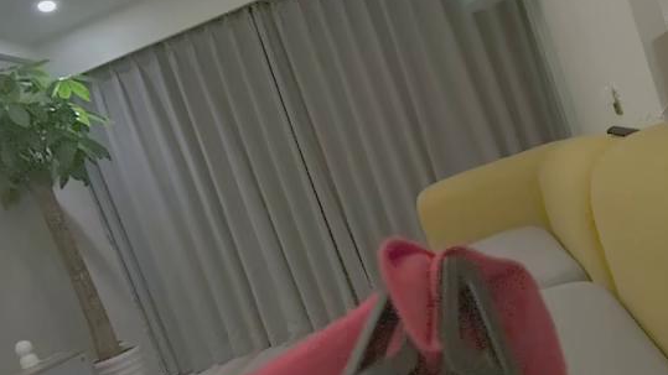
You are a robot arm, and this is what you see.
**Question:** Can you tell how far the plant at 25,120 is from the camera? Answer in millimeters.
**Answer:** 3277 mm

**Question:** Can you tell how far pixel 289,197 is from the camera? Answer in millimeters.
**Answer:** 3906 mm

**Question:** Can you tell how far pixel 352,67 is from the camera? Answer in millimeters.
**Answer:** 3785 mm

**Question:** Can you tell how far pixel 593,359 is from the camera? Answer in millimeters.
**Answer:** 976 mm

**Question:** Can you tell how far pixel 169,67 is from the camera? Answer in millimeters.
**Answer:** 4050 mm

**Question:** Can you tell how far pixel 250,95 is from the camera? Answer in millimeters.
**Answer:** 3938 mm

